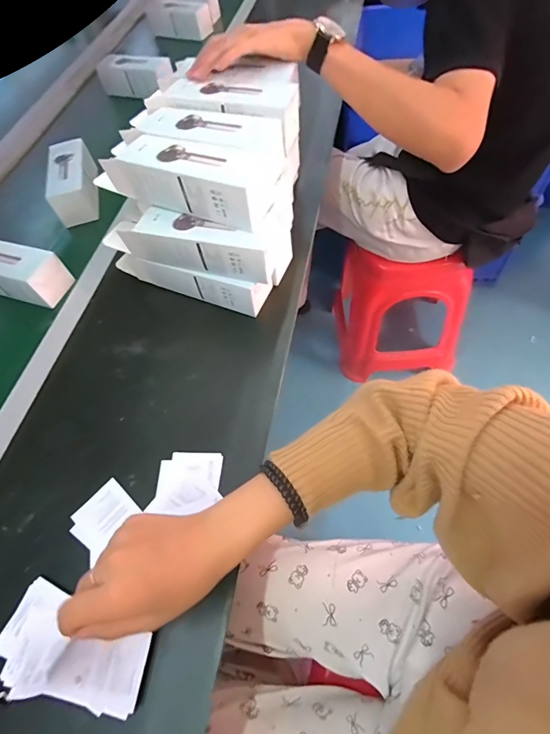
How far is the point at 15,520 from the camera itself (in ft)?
1.343

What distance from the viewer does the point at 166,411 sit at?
18.39 inches

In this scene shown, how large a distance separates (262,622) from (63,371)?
40.5 centimetres

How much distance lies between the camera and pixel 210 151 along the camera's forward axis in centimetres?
41.3

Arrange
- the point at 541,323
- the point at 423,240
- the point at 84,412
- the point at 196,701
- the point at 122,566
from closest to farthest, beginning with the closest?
the point at 122,566
the point at 196,701
the point at 84,412
the point at 423,240
the point at 541,323

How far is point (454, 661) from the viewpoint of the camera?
357 millimetres

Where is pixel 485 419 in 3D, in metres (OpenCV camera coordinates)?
(0.146, 0.036, 0.263)

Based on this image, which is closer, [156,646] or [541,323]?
[156,646]

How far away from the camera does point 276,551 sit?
504mm

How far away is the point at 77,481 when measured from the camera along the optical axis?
42.5cm

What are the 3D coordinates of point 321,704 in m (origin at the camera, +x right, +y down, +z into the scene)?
(0.056, 0.407, 0.457)

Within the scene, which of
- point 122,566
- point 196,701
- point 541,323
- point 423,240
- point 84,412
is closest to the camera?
point 122,566

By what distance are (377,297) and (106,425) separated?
76.7 centimetres

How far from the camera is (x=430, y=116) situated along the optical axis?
487mm

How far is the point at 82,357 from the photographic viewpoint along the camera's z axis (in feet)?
1.649

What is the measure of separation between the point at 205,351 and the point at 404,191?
564 mm

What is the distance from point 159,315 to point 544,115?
2.538ft

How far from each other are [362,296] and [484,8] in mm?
629

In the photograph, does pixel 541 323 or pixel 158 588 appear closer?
pixel 158 588

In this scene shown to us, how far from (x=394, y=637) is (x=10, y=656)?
0.390 metres

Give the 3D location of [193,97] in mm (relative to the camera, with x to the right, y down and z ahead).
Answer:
(-102, -336, 473)

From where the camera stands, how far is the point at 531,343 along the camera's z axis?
1.282 metres

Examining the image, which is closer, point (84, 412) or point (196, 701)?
point (196, 701)
